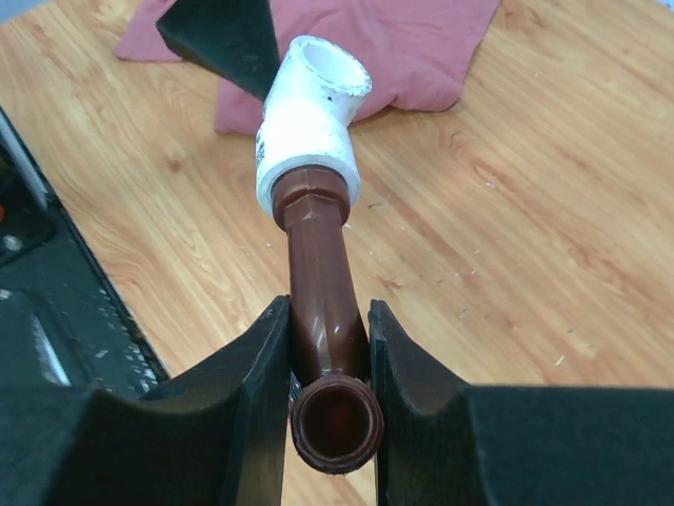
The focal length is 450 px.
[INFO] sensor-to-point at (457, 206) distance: 17.6 inches
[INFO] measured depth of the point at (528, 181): 17.8 inches
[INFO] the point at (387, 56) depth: 18.5 inches
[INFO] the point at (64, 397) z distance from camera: 1.4 inches
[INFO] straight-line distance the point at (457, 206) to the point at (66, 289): 15.2 inches
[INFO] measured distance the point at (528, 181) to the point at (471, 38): 7.8 inches
